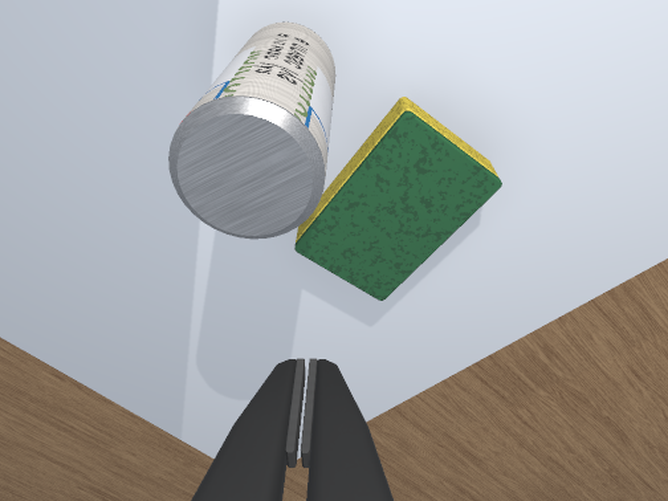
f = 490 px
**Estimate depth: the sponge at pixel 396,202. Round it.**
11 inches.

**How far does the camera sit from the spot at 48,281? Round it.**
14 inches.

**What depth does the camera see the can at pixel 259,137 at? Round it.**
6 inches.

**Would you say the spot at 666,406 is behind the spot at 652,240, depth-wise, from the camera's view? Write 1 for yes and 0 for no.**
1

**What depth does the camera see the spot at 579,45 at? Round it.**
10 inches.

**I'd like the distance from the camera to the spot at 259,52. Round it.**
8 inches.

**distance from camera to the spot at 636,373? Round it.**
57 inches.

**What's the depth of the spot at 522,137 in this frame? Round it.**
11 inches.

